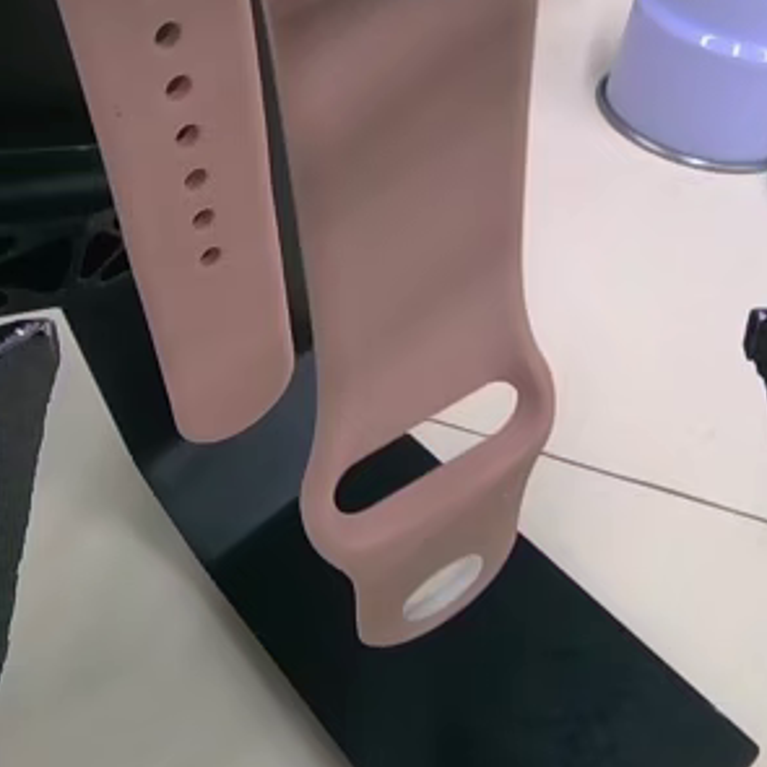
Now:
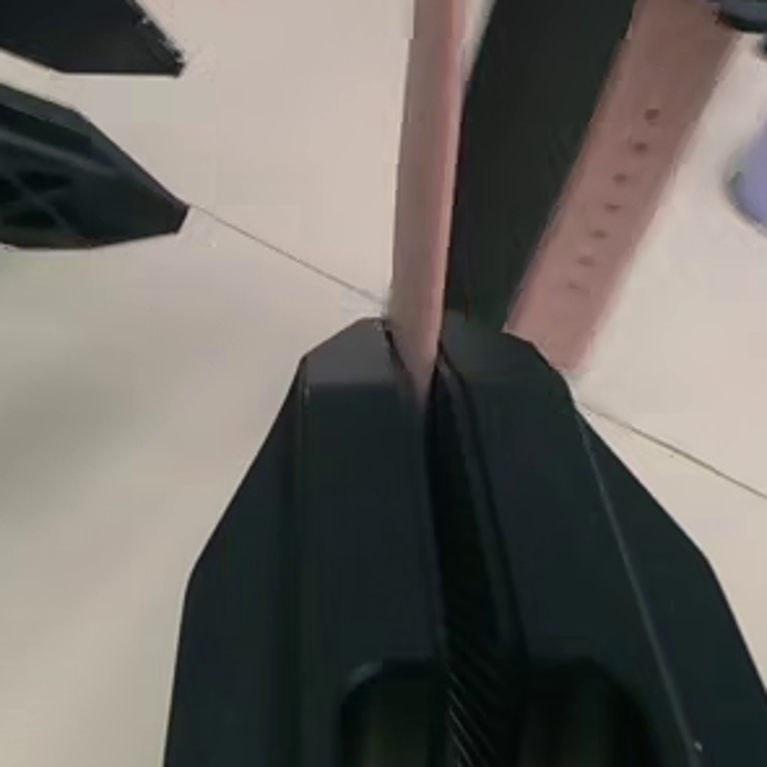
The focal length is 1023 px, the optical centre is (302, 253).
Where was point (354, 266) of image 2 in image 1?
hidden
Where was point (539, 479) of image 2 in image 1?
on the gripper
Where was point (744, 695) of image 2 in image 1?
on the gripper
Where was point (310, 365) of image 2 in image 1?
on the gripper
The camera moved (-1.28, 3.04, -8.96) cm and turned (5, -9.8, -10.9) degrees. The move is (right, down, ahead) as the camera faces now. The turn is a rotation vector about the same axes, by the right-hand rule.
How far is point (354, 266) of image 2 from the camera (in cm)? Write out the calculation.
Match in image 1: hidden, so can't triangulate
Depth ≈ 36.2 cm
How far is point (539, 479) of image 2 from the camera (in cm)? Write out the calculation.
Match in image 1: it moves with the camera, so can't triangulate
Depth ≈ 6.7 cm
